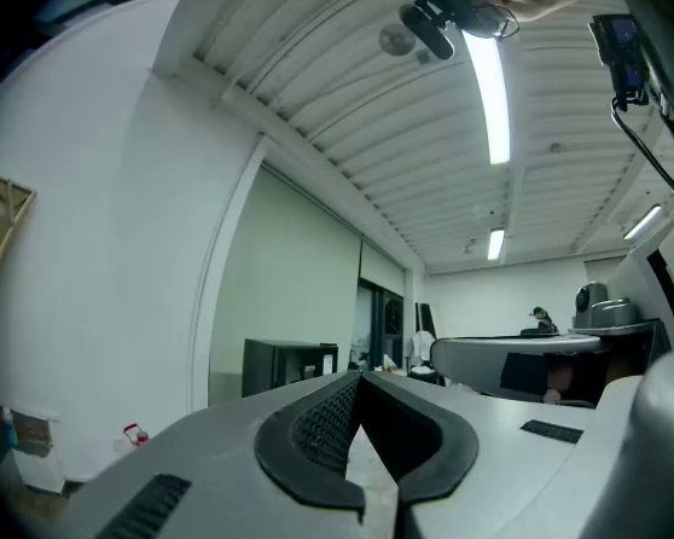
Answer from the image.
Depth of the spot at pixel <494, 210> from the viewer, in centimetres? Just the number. 220.5
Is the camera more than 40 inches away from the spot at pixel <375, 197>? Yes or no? yes
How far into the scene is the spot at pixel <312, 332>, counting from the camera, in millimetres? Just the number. 1857
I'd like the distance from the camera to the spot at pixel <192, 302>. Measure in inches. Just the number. 37.7
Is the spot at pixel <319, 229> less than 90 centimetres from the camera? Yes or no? no
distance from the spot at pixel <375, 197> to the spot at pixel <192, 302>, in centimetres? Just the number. 245.6
